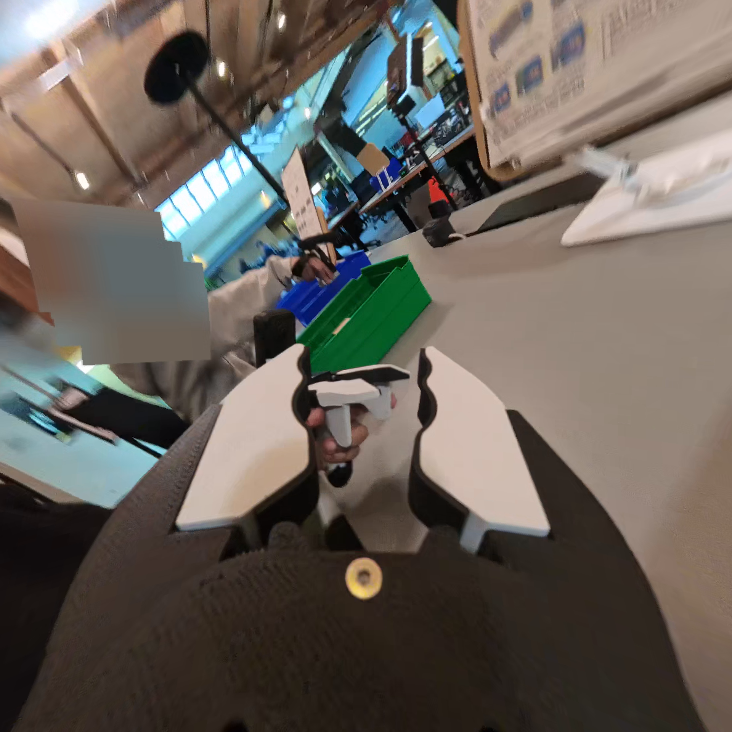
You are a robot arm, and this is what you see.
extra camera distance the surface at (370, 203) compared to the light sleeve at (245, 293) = 201.4 centimeters
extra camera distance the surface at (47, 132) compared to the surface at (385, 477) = 293.4 centimeters
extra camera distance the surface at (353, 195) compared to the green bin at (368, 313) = 446.2 centimeters
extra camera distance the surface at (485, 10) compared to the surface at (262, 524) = 28.4 centimeters
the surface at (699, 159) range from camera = 36.0 centimeters
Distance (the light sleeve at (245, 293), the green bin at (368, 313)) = 58.8 centimeters
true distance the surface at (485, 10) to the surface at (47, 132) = 507.3 centimeters
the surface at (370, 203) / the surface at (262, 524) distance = 332.6 centimeters
